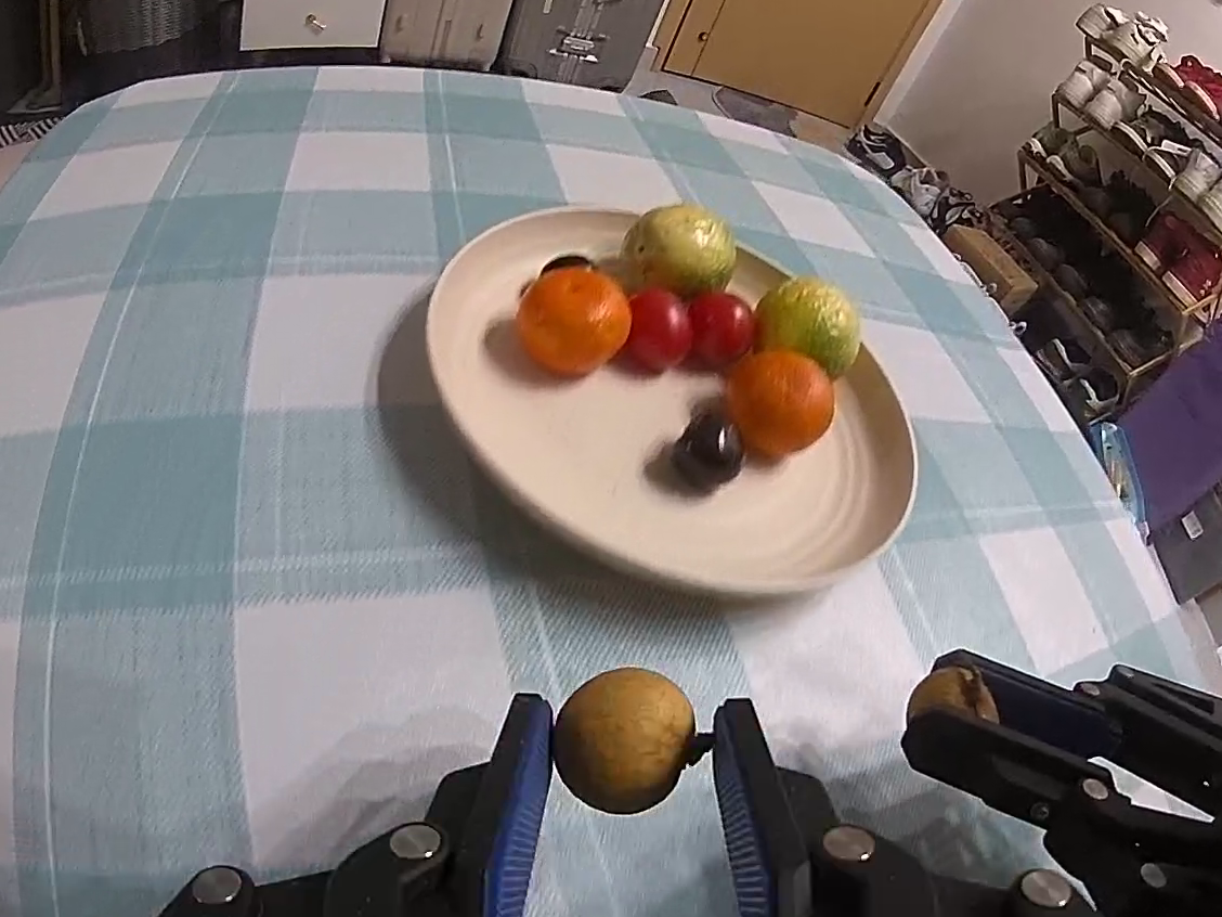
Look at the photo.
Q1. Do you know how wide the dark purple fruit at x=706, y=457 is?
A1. The dark purple fruit at x=706, y=457 measures 0.024 m across.

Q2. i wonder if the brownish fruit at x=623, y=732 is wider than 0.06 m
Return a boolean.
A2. false

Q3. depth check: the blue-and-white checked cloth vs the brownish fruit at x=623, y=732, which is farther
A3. Of the blue-and-white checked cloth and the brownish fruit at x=623, y=732, the one sitting further away is the blue-and-white checked cloth.

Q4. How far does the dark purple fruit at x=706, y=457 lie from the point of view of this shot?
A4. The camera sees the dark purple fruit at x=706, y=457 at a depth of 0.228 m.

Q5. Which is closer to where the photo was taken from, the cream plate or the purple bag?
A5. Between the purple bag and the cream plate, the nearer to the camera turns out to be the cream plate.

